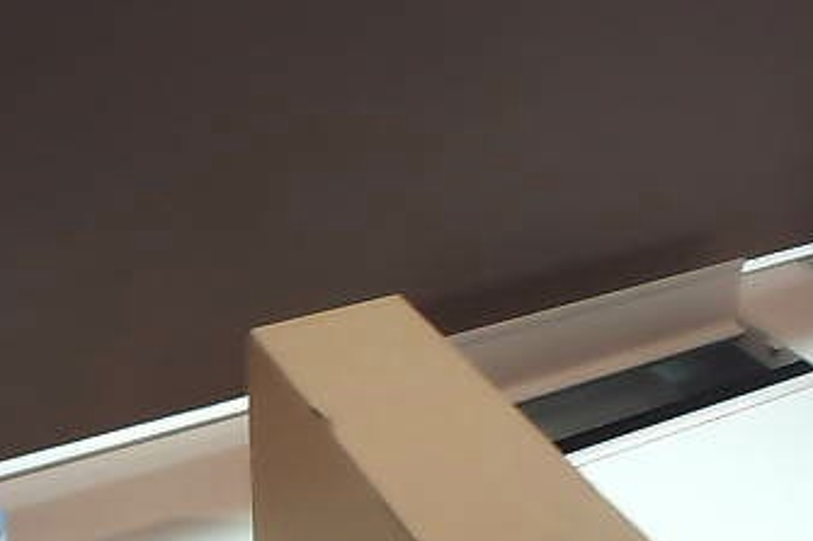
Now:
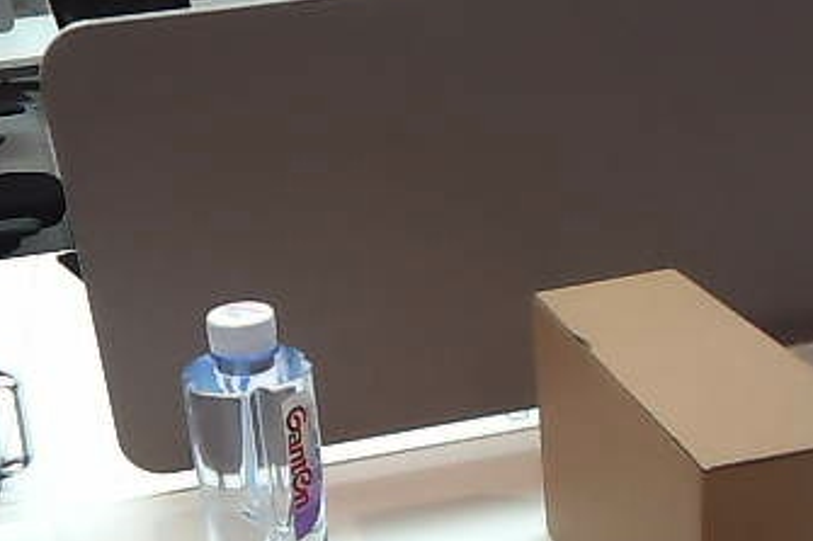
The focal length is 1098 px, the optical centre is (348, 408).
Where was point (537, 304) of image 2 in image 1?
[256, 346]
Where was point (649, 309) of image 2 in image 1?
[383, 361]
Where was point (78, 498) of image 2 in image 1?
out of view
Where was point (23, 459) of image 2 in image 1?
out of view
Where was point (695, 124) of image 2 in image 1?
[398, 98]
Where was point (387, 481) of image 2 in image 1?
[59, 507]
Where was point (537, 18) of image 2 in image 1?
out of view
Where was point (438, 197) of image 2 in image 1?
[112, 182]
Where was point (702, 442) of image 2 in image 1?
out of view
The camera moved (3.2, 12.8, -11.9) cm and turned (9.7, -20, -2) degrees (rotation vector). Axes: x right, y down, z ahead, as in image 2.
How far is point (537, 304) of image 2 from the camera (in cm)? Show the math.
In image 1: (256, 346)
Lens distortion: small
Without the rotation = (256, 346) rotated by (-9.7, 20, 2) degrees = (647, 539)
Disparity in y = 539 - 304 = 235 px
Pixels from centre = 539 - 408 = 131 px
Depth = (focal length × move down - pixels from centre × move ahead) / disparity = (1098 × 12.8 - 131 × (-11.9)) / 235 = (14054.4 - (-1558.9)) / 235 = 15613.3 / 235 = 66.4 cm
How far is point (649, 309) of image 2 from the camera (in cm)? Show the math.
In image 1: (383, 361)
Lens distortion: small
Without the rotation = (383, 361) rotated by (-9.7, 20, 2) degrees = (789, 562)
Disparity in y = 562 - 309 = 253 px
Pixels from centre = 562 - 408 = 154 px
Depth = (focal length × move down - pixels from centre × move ahead) / disparity = (1098 × 12.8 - 154 × (-11.9)) / 253 = (14054.4 - (-1832.6)) / 253 = 15887 / 253 = 62.8 cm
